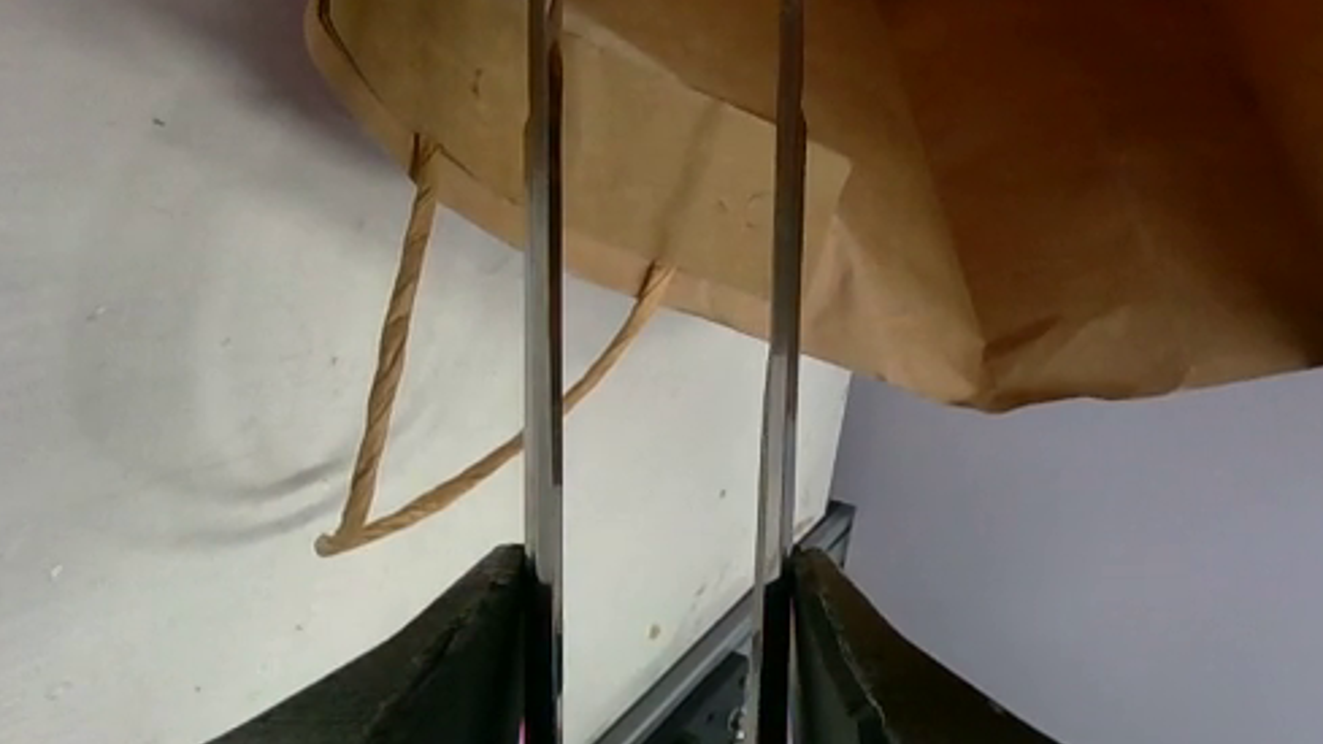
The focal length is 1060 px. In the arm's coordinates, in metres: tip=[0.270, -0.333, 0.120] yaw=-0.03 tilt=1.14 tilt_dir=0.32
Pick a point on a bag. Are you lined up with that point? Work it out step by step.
Bag: at (1078, 85)
Spot straight below the gripper: (115, 381)
Error right in the picture ≈ 0.266 m
Error up in the picture ≈ 0.010 m
Picture right, in the arm's axes = (cos(yaw), sin(yaw)) = (cos(-0.03), sin(-0.03)) = (1.000, -0.030)
Picture up, in the arm's axes = (-sin(yaw), cos(yaw)) = (0.030, 1.000)
Move = error right × picture right + error up × picture up = 0.266 × (1.000, -0.030) + 0.010 × (0.030, 1.000) = (0.266, 0.002) m
New position = tip + move = (0.270, -0.333) + (0.266, 0.002) = (0.536, -0.331) m
Length of the move = √(0.266² + 0.002²) = 0.266 m
Lined up (within 0.02 m)? 0.266 ≥ 0.02, so no
